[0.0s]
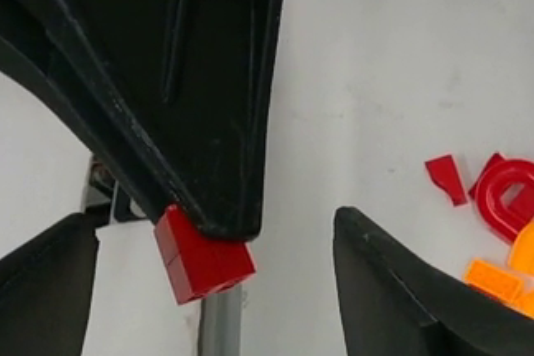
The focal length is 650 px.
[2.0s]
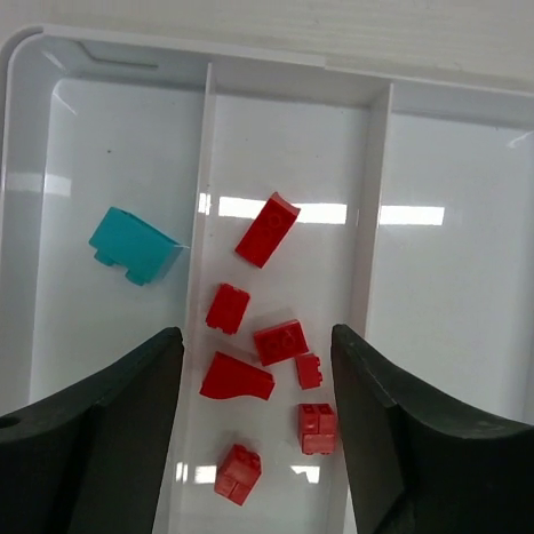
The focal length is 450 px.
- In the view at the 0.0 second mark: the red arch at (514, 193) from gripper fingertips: 31.8 centimeters
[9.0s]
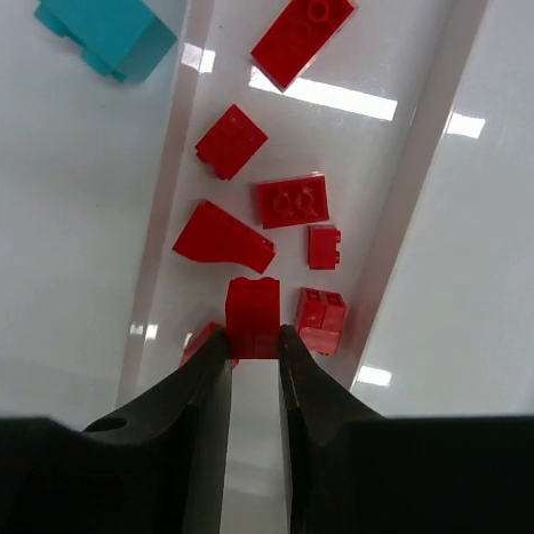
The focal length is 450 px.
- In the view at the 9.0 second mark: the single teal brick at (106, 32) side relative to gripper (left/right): left
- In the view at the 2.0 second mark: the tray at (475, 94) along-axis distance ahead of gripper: 11.0 centimeters
